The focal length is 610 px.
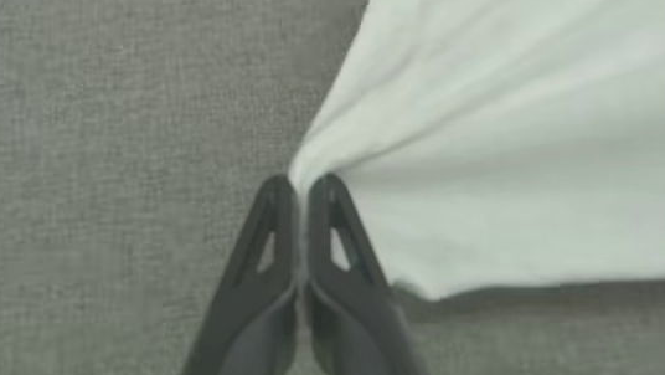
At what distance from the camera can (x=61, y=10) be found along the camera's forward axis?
17.5cm

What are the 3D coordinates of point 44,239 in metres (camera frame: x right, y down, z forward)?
(-0.071, 0.013, 0.144)

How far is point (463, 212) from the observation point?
0.14 meters

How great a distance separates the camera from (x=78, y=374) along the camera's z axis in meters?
0.13

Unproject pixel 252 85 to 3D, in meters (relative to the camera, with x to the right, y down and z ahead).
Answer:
(-0.022, -0.029, 0.165)

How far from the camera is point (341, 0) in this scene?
0.592 feet

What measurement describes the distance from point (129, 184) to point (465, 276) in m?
0.09

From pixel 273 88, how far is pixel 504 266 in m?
0.07

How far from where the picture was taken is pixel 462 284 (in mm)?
142

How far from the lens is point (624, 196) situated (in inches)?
5.82

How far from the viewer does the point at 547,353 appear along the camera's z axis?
5.52 inches

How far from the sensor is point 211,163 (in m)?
0.15

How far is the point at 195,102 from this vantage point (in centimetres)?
16.2

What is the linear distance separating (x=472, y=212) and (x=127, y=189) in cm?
8.5

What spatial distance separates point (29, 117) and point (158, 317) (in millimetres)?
68

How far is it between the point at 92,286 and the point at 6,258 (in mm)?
23

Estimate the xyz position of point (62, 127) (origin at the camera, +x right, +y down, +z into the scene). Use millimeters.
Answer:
(-73, -16, 158)
